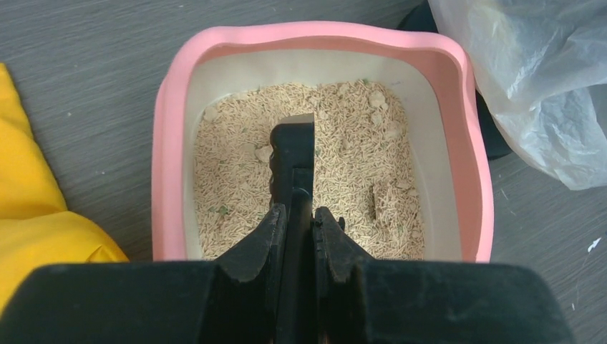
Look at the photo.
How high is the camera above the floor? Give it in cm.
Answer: 35.3
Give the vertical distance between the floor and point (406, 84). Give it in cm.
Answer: 5.8
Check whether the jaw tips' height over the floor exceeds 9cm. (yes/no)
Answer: yes
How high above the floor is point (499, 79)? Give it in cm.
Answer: 17.5
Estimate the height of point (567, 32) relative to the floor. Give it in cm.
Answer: 20.9
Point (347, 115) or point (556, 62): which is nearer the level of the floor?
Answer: point (347, 115)
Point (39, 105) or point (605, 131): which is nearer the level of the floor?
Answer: point (39, 105)
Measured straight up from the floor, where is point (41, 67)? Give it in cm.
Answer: 0.0
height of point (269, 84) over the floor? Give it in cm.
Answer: 2.3
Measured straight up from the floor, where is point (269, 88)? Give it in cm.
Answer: 2.1
